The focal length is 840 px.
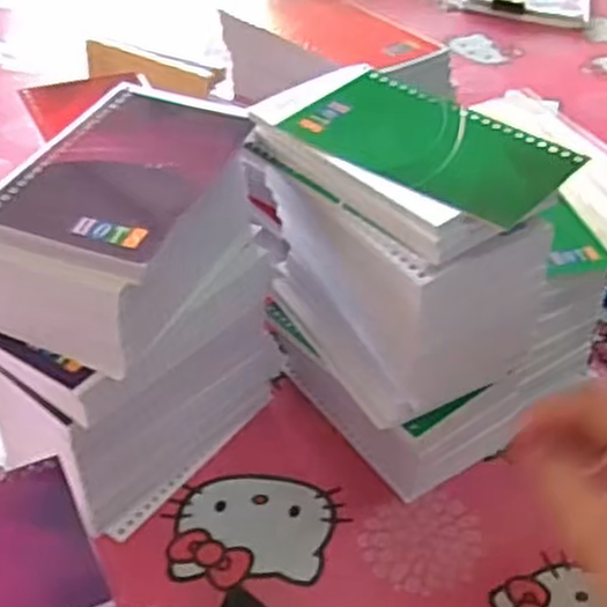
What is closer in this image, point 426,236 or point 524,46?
point 426,236

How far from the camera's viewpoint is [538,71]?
904 millimetres

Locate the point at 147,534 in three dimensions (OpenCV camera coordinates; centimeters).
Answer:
(-8.2, 12.2, 44.8)

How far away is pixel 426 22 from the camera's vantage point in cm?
101.1

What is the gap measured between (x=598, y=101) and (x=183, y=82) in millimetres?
434

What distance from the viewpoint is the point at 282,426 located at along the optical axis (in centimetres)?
50.8

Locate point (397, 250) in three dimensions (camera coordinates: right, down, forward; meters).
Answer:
(0.041, -0.023, 0.370)

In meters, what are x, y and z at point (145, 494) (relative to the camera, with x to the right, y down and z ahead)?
(-0.086, 0.104, 0.464)

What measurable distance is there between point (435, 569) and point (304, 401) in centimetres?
13.6

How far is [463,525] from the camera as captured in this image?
45.9 cm

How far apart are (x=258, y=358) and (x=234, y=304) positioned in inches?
2.29

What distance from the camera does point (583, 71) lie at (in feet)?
3.015

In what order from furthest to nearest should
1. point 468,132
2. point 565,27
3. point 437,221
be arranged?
point 565,27
point 468,132
point 437,221

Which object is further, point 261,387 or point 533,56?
point 533,56

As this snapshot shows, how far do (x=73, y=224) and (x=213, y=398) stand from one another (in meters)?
0.151

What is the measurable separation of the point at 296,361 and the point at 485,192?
21.0 centimetres

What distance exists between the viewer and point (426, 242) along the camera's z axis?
1.160ft

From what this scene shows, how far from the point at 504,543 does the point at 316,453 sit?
4.64 inches

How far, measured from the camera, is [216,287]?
430mm

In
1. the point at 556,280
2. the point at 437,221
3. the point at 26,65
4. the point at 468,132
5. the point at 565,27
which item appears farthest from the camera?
the point at 565,27

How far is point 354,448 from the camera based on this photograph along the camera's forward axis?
0.505 meters

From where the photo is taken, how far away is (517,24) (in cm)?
102.2

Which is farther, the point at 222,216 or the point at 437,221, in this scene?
the point at 222,216
